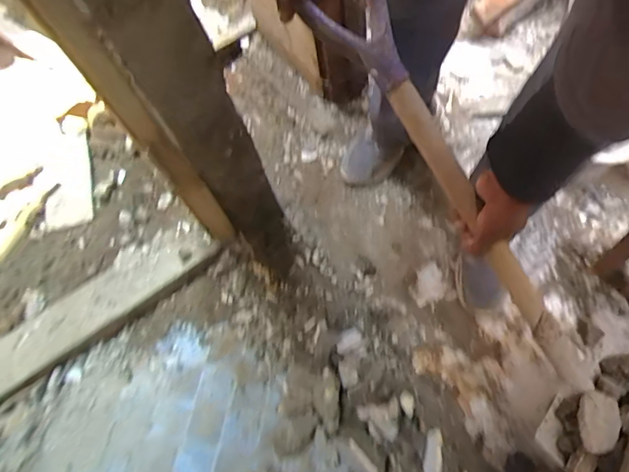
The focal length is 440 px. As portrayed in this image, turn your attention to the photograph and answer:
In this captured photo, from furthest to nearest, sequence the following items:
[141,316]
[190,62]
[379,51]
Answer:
[141,316]
[190,62]
[379,51]

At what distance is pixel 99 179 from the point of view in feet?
3.653

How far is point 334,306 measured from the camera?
889mm

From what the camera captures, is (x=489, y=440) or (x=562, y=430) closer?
(x=562, y=430)

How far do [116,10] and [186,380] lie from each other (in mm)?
654

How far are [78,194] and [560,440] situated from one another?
44.49 inches

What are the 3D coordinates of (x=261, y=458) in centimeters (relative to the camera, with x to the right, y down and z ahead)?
(-9.2, 39.5, 79.7)

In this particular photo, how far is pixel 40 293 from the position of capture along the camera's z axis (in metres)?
1.007

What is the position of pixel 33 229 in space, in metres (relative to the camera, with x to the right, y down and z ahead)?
(-0.632, -0.014, 1.068)

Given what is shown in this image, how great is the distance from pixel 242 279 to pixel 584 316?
69.1cm

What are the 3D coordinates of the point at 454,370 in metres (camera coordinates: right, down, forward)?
(0.275, 0.264, 0.845)

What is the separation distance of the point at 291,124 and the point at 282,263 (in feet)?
1.262

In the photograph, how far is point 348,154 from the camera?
104.1 centimetres

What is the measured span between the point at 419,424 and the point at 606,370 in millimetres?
306

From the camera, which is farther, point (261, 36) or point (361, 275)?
point (261, 36)

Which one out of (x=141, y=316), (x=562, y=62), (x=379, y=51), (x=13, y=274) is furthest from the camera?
(x=13, y=274)

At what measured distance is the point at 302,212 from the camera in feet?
3.359

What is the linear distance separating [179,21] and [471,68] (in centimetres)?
86.6

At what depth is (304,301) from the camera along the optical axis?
0.885m

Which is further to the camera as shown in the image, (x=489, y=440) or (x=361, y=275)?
(x=361, y=275)

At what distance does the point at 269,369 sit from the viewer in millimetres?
870

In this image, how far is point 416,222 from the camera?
99.2 cm

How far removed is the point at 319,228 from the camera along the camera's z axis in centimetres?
100.8
